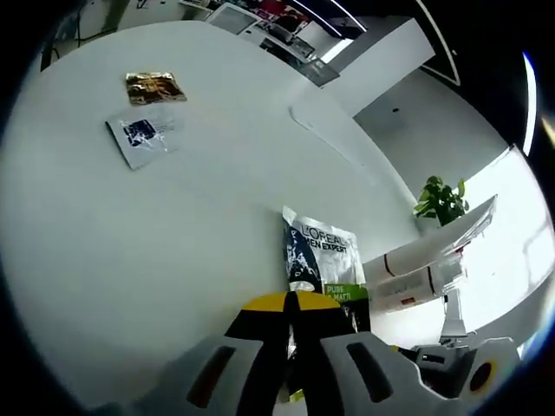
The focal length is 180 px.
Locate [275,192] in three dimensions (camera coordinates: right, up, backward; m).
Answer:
(-0.005, 0.013, -0.166)

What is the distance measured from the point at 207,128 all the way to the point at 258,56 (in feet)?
1.60

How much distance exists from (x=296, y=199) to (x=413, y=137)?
3.02 m

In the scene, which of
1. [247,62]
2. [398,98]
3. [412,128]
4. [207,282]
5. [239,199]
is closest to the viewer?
[207,282]

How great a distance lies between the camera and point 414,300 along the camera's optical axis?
13.3 cm

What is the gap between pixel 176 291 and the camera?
0.08 m

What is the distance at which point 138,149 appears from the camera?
9.6 centimetres

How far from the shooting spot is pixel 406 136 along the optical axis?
2246 millimetres

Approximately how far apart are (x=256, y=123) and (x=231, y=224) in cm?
14.2

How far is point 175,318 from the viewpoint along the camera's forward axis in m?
0.07

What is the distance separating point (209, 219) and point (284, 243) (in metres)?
0.06

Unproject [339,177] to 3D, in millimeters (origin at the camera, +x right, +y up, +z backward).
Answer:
(94, 49, -282)

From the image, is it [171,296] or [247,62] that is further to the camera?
[247,62]

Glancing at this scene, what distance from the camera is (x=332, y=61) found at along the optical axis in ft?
6.98

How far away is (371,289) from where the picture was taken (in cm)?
17.6

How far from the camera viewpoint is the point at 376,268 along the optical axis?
18.7cm

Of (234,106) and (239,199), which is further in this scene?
(234,106)

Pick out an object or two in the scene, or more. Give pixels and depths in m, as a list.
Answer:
- round white table (131, 250): 0.072 m
